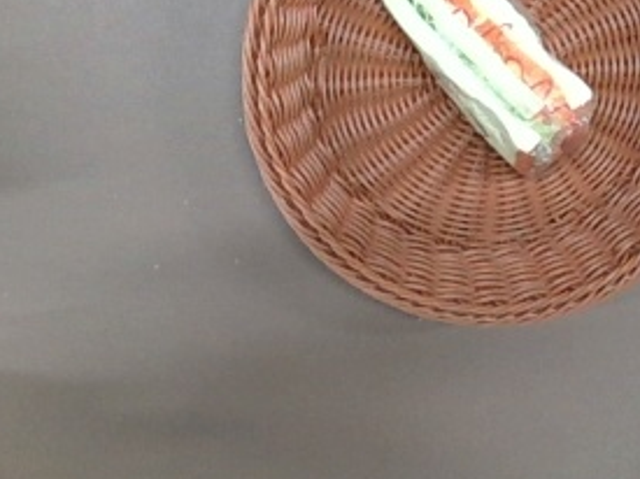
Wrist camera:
Q: Estimate the camera's range to the spot at pixel (271, 36).
A: 51.6 cm
Q: Find the depth of the spot at pixel (431, 396).
A: 61.6 cm
Q: I'd like to know the distance between the spot at pixel (271, 36) and the spot at pixel (343, 452).
A: 29.0 cm
Q: Less than 25 cm from the camera: is that where the spot at pixel (503, 198) is?
A: No
